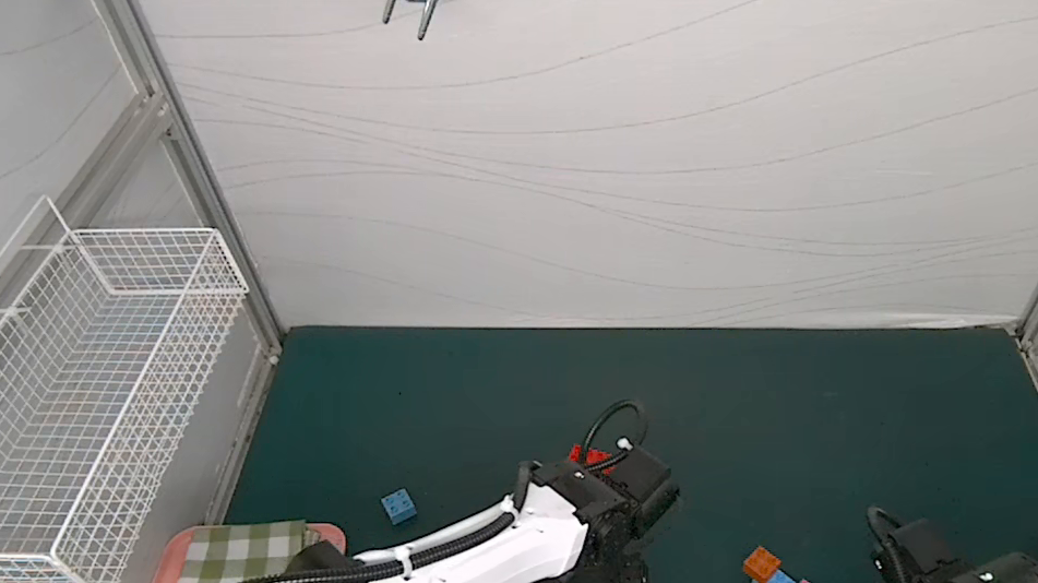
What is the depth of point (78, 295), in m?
0.78
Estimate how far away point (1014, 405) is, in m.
1.17
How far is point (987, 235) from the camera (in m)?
1.17
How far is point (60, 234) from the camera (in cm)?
76.4
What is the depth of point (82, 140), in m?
0.84
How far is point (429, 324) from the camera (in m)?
1.30
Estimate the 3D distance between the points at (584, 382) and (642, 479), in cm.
44.9
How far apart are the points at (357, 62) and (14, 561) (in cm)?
65.0
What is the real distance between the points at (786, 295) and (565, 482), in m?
0.70
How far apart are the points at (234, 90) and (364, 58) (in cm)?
16.8
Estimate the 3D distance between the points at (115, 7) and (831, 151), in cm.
84.5
